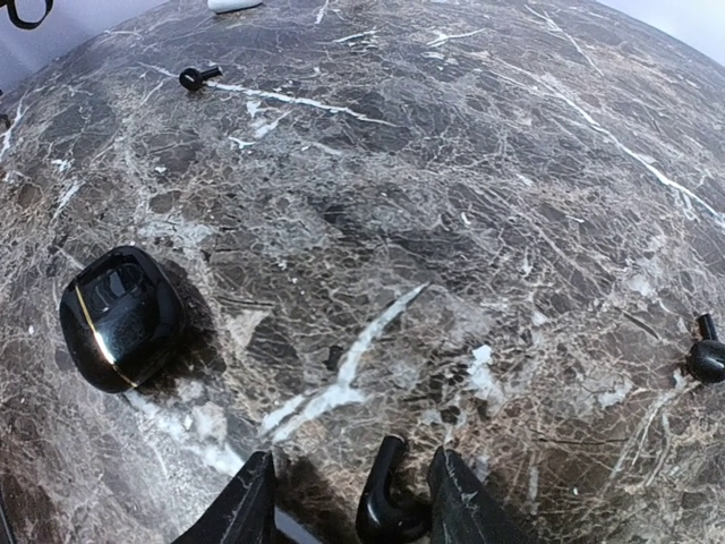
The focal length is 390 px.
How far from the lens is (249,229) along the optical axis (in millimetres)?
153

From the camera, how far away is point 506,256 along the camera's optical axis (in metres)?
0.14

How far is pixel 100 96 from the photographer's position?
260mm

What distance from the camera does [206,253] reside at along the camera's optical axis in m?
0.15

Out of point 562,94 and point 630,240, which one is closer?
point 630,240

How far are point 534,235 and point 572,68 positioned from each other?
185 millimetres

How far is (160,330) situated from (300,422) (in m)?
0.05

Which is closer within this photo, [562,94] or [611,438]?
[611,438]

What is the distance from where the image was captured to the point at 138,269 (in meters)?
0.12

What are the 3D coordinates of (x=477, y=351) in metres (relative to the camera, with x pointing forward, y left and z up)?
(0.117, -0.040, -0.025)

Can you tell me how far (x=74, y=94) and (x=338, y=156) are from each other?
0.30 meters

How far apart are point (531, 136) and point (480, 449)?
0.510 feet

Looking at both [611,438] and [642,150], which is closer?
[611,438]

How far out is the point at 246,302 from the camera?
0.438 ft

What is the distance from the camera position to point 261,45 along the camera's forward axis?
27.0 cm

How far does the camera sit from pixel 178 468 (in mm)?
100

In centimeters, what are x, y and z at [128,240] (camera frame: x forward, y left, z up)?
(15.6, 10.2, 1.5)

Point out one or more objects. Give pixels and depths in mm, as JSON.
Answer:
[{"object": "closed case", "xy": [122, 319], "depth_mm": 106}]
